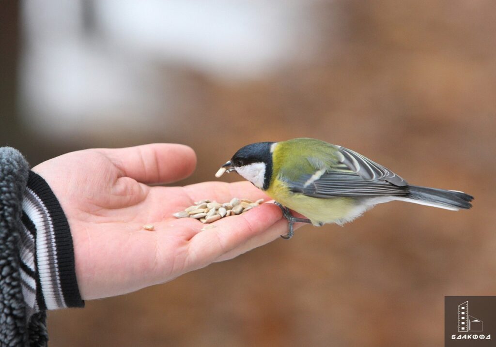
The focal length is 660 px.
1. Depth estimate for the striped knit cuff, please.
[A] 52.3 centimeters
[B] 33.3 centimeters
[B]
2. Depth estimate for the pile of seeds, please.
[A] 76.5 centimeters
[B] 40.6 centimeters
[B]
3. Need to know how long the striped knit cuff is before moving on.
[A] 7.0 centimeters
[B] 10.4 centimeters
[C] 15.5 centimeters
[A]
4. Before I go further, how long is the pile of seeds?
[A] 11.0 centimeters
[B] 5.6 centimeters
[B]
